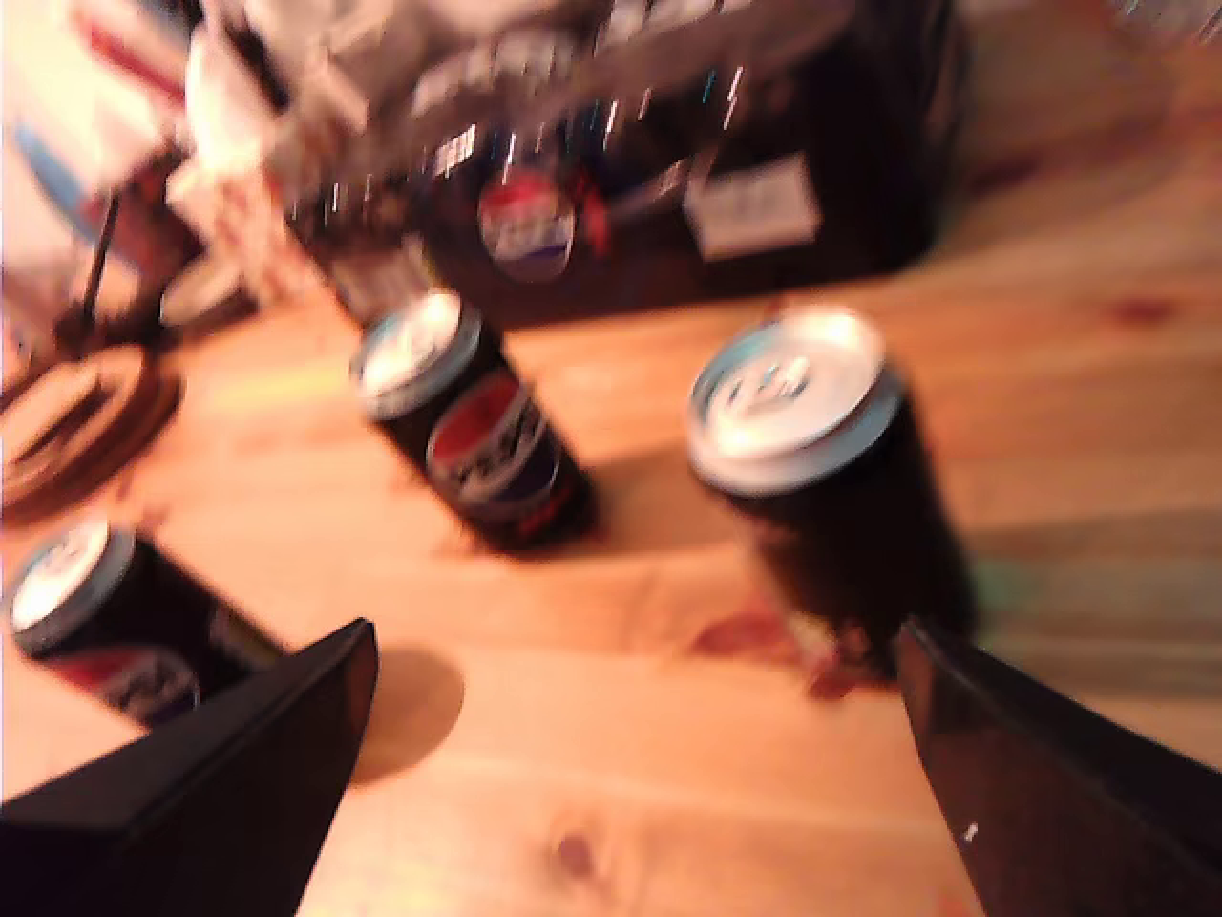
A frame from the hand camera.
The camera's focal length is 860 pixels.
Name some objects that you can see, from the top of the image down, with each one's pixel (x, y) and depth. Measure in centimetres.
1. black pepsi multipack: [585, 159]; 43.9 cm
2. black pepsi can: [434, 375]; 33.2 cm
3. round wooden board: [126, 388]; 69.4 cm
4. black pepsi can: [806, 423]; 21.8 cm
5. round wooden board: [140, 426]; 68.3 cm
6. black pepsi can: [98, 604]; 32.8 cm

